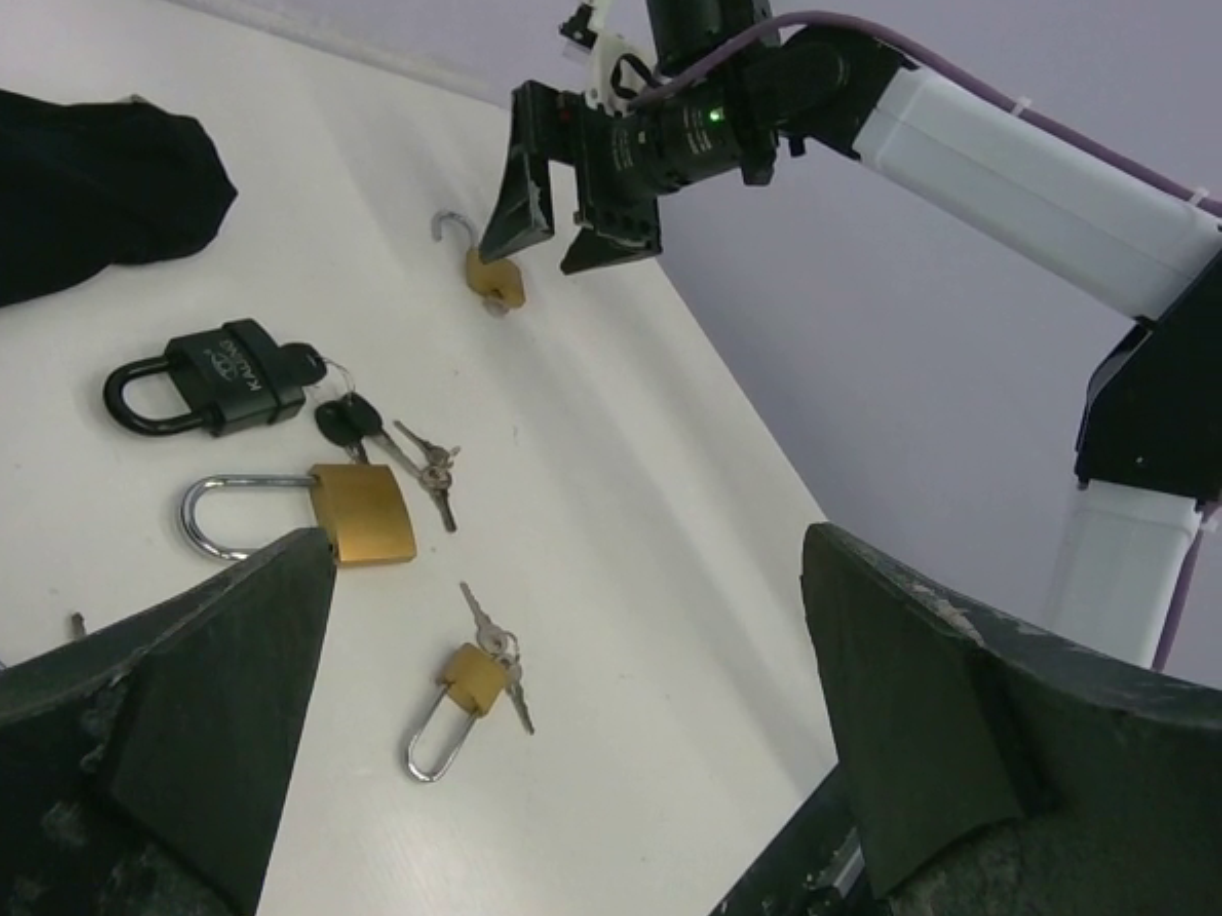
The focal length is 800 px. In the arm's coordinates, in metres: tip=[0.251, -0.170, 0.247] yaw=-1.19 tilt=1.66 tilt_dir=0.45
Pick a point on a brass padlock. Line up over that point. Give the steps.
Brass padlock: at (471, 676)
Where the gripper would land: (156, 882)
Error right in the image ≈ 0.111 m
Error up in the image ≈ 0.113 m
Image right, in the arm's axes = (cos(yaw), sin(yaw)) = (cos(-1.19), sin(-1.19)) = (0.372, -0.928)
Image up, in the arm's axes = (-sin(yaw), cos(yaw)) = (0.928, 0.372)
Move = error right × image right + error up × image up = 0.111 × (0.372, -0.928) + 0.113 × (0.928, 0.372) = (0.146, -0.061) m
Target = tip + move = (0.251, -0.170) + (0.146, -0.061) = (0.397, -0.231) m
Distance to move = √(0.146² + (-0.061)²) = 0.158 m
Lined up before moving (within 0.02 m)? 0.158 ≥ 0.02, so no
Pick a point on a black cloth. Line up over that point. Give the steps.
Black cloth: at (33, 194)
Where the gripper would land: (156, 882)
Error right in the image ≈ -0.160 m
Error up in the image ≈ 0.245 m
Image right, in the arm's axes = (cos(yaw), sin(yaw)) = (cos(-1.19), sin(-1.19)) = (0.372, -0.928)
Image up, in the arm's axes = (-sin(yaw), cos(yaw)) = (0.928, 0.372)
Move = error right × image right + error up × image up = -0.160 × (0.372, -0.928) + 0.245 × (0.928, 0.372) = (0.168, 0.240) m
Target = tip + move = (0.251, -0.170) + (0.168, 0.240) = (0.419, 0.070) m
Distance to move = √(0.168² + 0.240²) = 0.293 m
Lined up before moving (within 0.02 m)? 0.293 ≥ 0.02, so no
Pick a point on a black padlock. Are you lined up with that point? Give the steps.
Black padlock: at (233, 376)
Where the gripper would land: (156, 882)
Error right in the image ≈ -0.049 m (measured parallel to the ground, though from here the point appears right of the landing spot)
Error up in the image ≈ 0.210 m
Image right, in the arm's axes = (cos(yaw), sin(yaw)) = (cos(-1.19), sin(-1.19)) = (0.372, -0.928)
Image up, in the arm's axes = (-sin(yaw), cos(yaw)) = (0.928, 0.372)
Move = error right × image right + error up × image up = -0.049 × (0.372, -0.928) + 0.210 × (0.928, 0.372) = (0.177, 0.124) m
Target = tip + move = (0.251, -0.170) + (0.177, 0.124) = (0.428, -0.046) m
Distance to move = √(0.177² + 0.124²) = 0.216 m
Lined up (within 0.02 m)? 0.216 ≥ 0.02, so no
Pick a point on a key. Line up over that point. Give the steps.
Key: at (333, 420)
Where the gripper would land: (156, 882)
Error right in the image ≈ 0.009 m
Error up in the image ≈ 0.237 m
Image right, in the arm's axes = (cos(yaw), sin(yaw)) = (cos(-1.19), sin(-1.19)) = (0.372, -0.928)
Image up, in the arm's axes = (-sin(yaw), cos(yaw)) = (0.928, 0.372)
Move = error right × image right + error up × image up = 0.009 × (0.372, -0.928) + 0.237 × (0.928, 0.372) = (0.223, 0.080) m
Target = tip + move = (0.251, -0.170) + (0.223, 0.080) = (0.474, -0.090) m
Distance to move = √(0.223² + 0.080²) = 0.237 m
Lined up before moving (within 0.02 m)? 0.237 ≥ 0.02, so no
